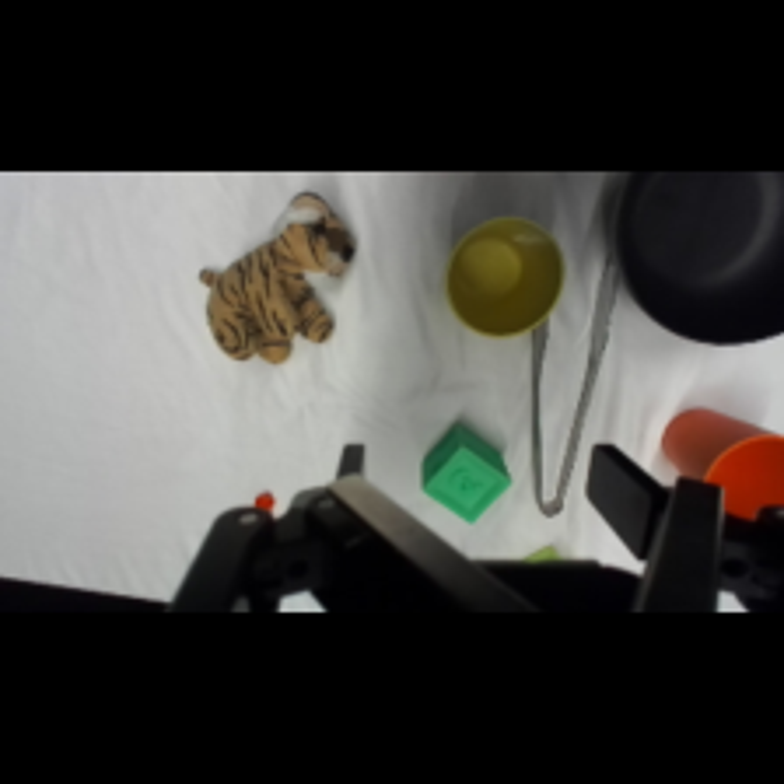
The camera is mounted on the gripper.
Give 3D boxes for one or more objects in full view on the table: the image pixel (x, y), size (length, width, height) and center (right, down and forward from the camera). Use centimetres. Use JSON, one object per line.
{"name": "yellow cup", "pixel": [505, 278], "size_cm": [8.7, 8.4, 3.8], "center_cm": [9.0, -9.2, 34.4]}
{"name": "tiger plush toy", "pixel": [264, 302], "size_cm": [14.5, 10.2, 2.0], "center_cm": [-9.2, -8.6, 36.3]}
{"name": "light green object", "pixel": [463, 474], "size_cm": [6.6, 6.5, 4.8], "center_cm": [6.6, 7.1, 39.3]}

